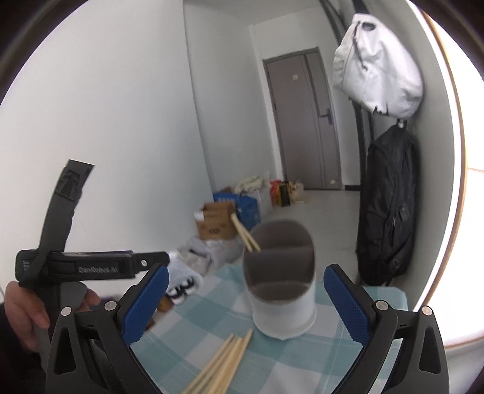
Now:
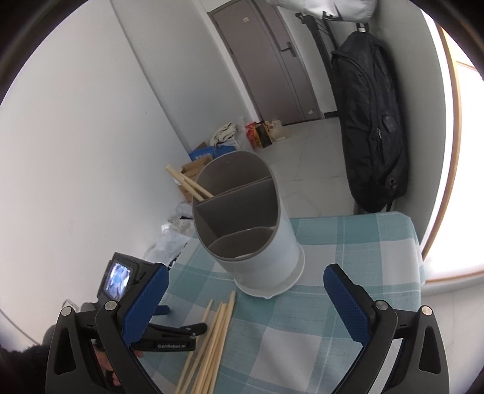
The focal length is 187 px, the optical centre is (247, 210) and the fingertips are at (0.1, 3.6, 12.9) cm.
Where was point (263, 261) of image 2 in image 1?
[289, 308]
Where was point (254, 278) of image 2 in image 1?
[275, 321]
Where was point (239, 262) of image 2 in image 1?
[271, 306]
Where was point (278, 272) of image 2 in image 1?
[295, 320]
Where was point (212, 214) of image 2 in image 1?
[257, 263]
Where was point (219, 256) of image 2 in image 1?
[259, 298]
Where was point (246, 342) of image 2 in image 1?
[256, 371]
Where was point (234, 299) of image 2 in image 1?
[251, 335]
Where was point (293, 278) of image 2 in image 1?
[305, 327]
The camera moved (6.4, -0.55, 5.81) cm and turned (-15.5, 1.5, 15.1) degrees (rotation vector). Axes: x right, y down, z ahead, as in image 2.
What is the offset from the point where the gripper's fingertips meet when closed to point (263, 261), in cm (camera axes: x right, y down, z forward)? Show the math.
Same point in image 1: (289, 308)
Lens distortion: too large to triangulate
Depth ≈ 19.6 cm
Right of the camera = (x - centre x) * depth / focal length = (263 - 247) * 19.6 / 187 = 1.7 cm
Down from the camera = (y - centre y) * depth / focal length = (261 - 210) * 19.6 / 187 = 5.3 cm
From the fingertips = (right, down, depth) - fingertips = (1.7, 5.3, 19.6) - (0.1, 3.6, 12.9) = (1.6, 1.7, 6.7) cm
Would closing now pinch that exact spot? no
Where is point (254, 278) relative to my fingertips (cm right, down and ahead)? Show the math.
Same point in image 1: (275, 321)
Lens distortion: too large to triangulate
Depth ≈ 21.6 cm
Right of the camera ≈ 0.9 cm
Down from the camera ≈ 8.2 cm
From the fingertips = (right, down, depth) - fingertips = (0.9, 8.2, 21.6) - (0.1, 3.6, 12.9) = (0.8, 4.6, 8.7) cm
Would closing now pinch that exact spot? no
